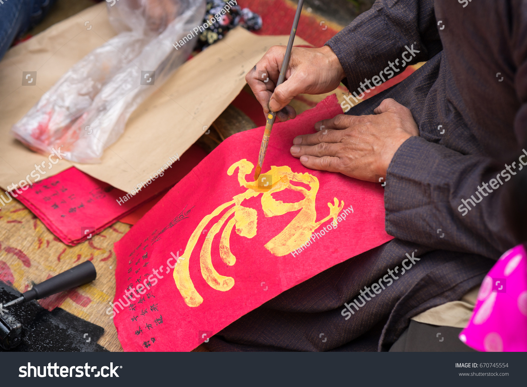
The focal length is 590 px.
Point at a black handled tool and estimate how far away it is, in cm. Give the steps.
Location: (59, 282)
Edge pixels: (4, 305), (94, 269)
Size in the image = √((94 − 4)² + (305 − 269)²) = 97 px
Actual size ≈ 13.0 cm
Depth = focal length × actual size / size in the image = 590 × 13.0 / 97 = 79.1 cm
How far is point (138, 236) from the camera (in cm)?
82.9
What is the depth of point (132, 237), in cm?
83.5
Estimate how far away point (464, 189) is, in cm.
61.0
